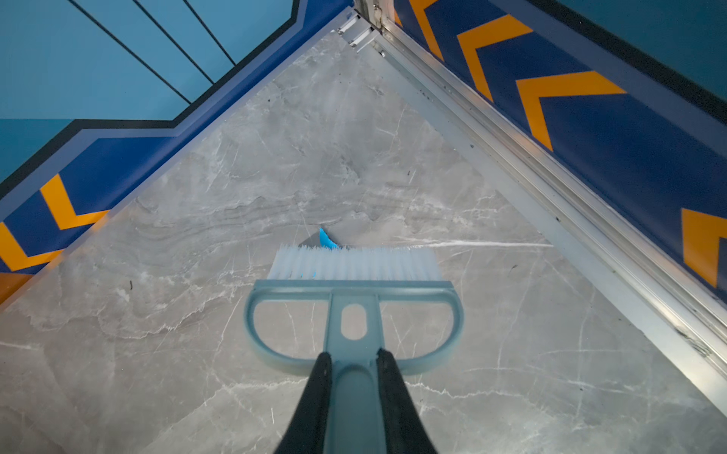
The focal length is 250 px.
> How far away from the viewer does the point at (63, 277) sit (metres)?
~0.32m.
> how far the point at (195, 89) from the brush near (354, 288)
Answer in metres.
~0.33m.
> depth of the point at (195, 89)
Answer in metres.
~0.32m.
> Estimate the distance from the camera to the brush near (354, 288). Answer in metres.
~0.12m.
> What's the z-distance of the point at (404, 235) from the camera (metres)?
~0.24m.
